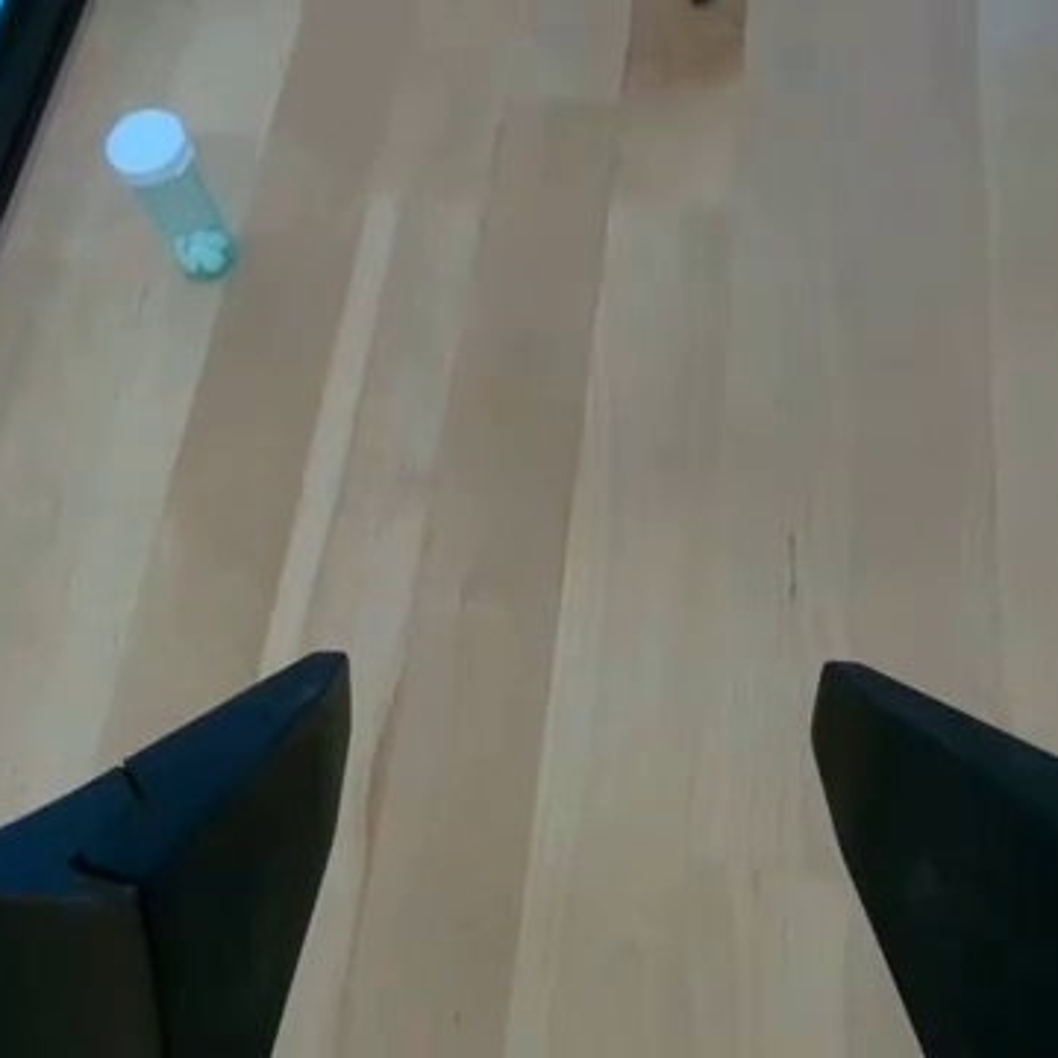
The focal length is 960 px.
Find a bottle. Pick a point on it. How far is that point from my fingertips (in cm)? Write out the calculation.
Where the fingertips would meet: pixel (587, 705), depth: about 11.0 cm
Bottle: pixel (148, 145), depth: about 31.3 cm
Ahead = object depth - fingertip depth = 31.3 - 11.0 = 20.3 cm
Right of the fingertips: about -12.6 cm
Down from the fingertips: about -14.9 cm
Total distance = sqrt(ahead^2 + right^2 + down^2) = sqrt(20.3^2 + (-12.6)^2 + (-14.9)^2) = 28.2 cm
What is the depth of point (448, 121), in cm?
38.7
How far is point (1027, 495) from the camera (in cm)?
31.8
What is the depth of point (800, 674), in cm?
30.2
